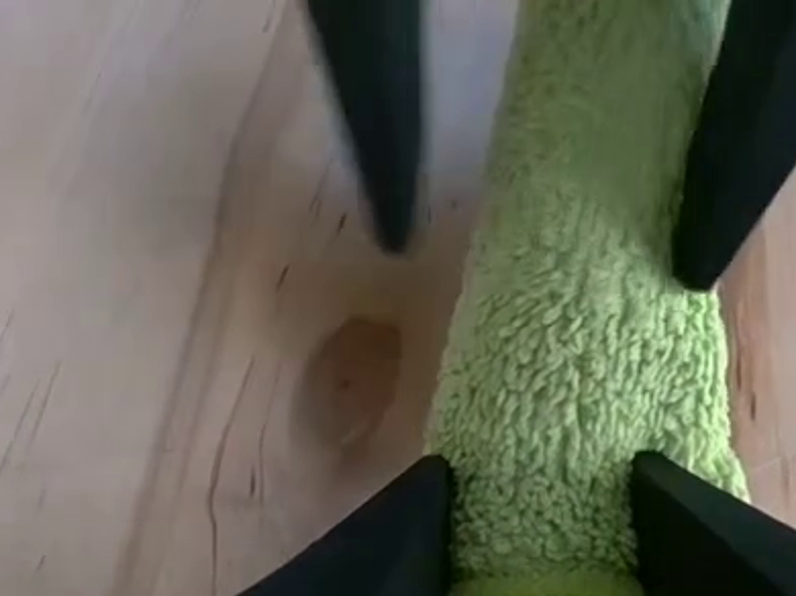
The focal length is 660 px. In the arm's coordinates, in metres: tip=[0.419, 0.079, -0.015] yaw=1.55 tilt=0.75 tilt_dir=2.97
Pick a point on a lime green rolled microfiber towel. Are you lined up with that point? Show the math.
Lime green rolled microfiber towel: pixel (578, 388)
Where the gripper would land if it went straight down: (539, 483)
Offset right in the picture ≈ 0.003 m
Offset up in the picture ≈ 0.012 m
Picture right, in the arm's axes = (cos(yaw), sin(yaw)) = (cos(1.55), sin(1.55)) = (0.021, 1.000)
Picture up, in the arm's axes = (-sin(yaw), cos(yaw)) = (-1.000, 0.021)
Move = offset right × picture right + offset up × picture up = 0.003 × (0.021, 1.000) + 0.012 × (-1.000, 0.021) = (-0.012, 0.003) m
Goal = tip + move = (0.419, 0.079) + (-0.012, 0.003) = (0.407, 0.082) m
Distance to move = √((-0.012)² + 0.003²) = 0.012 m
Lined up (within 0.02 m)? 0.012 < 0.02, so yes
